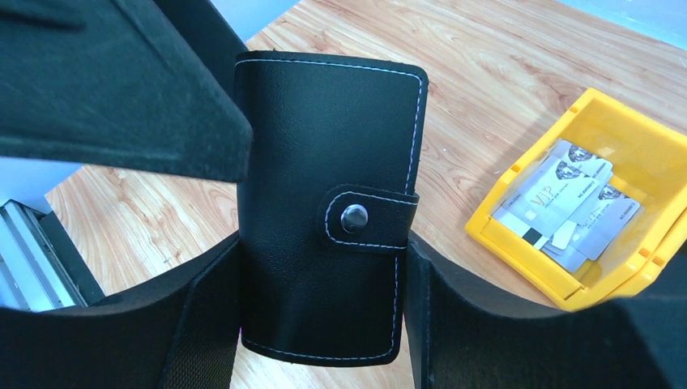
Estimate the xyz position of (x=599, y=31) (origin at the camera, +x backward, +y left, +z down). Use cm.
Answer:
(-46.8, -35.1, -21.9)

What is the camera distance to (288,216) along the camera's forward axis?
4.53 inches

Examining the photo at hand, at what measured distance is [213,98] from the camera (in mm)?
66

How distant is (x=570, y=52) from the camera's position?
45.9 centimetres

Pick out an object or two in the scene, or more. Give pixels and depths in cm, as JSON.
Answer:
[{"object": "snapped card holder", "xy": [324, 121], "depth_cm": 11.3}]

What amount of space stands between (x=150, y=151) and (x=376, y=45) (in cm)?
49.9

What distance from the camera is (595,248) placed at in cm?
33.9

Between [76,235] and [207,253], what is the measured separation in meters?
0.431

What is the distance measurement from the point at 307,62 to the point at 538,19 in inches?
20.50

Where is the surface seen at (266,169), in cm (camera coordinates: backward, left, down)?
(-11.7, 2.4, -0.8)

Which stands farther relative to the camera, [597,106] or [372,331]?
[597,106]

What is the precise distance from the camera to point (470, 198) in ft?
1.268

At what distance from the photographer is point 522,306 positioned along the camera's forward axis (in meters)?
0.069

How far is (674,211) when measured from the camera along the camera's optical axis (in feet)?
0.907

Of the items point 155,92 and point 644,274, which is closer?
point 155,92

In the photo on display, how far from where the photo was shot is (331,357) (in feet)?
0.385

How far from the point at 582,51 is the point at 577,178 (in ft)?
0.693

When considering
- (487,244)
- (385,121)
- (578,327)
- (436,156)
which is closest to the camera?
(578,327)
